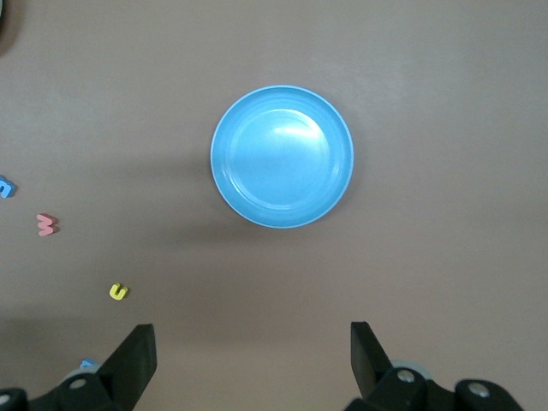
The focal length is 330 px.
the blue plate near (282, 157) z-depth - 0.474 m
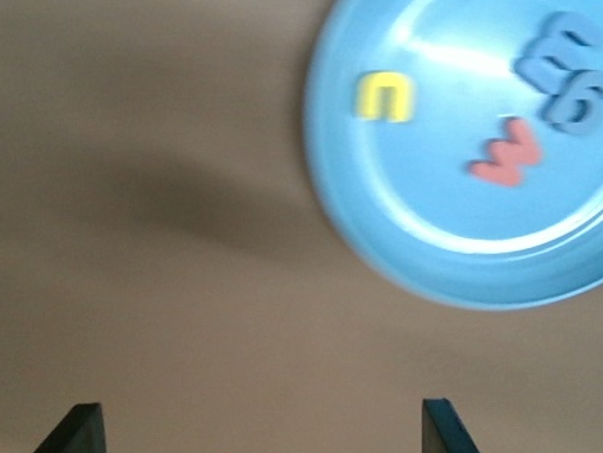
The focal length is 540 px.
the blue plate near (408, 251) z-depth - 0.279 m
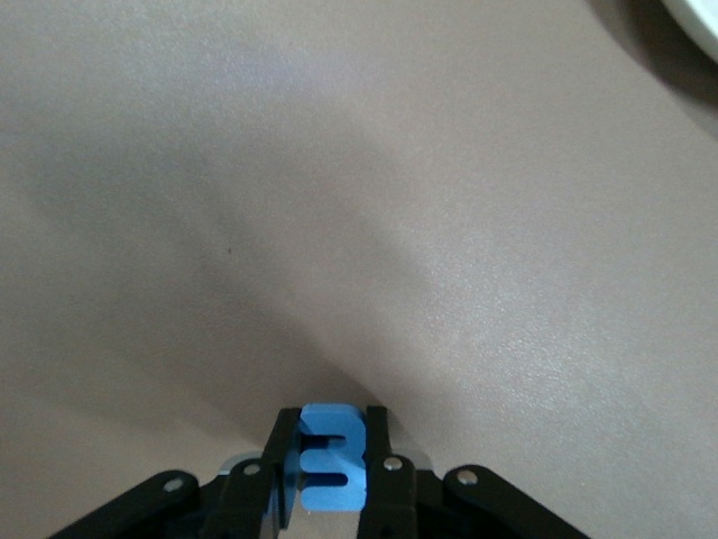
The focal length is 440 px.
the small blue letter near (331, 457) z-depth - 0.150 m
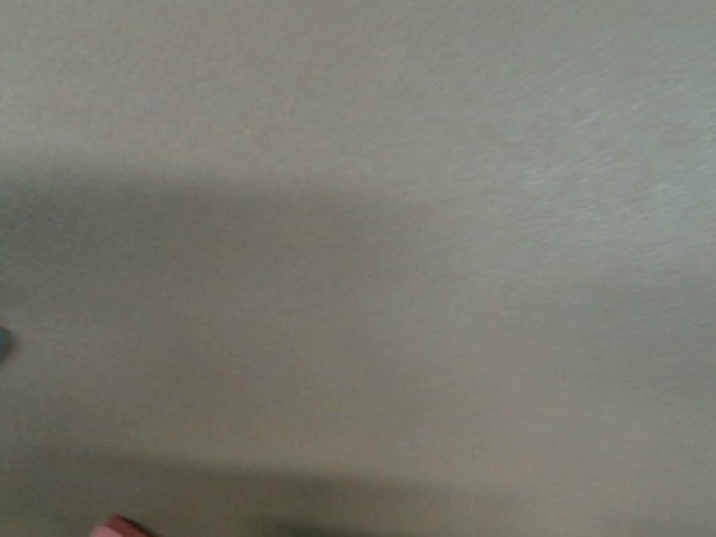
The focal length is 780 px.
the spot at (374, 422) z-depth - 0.205 m
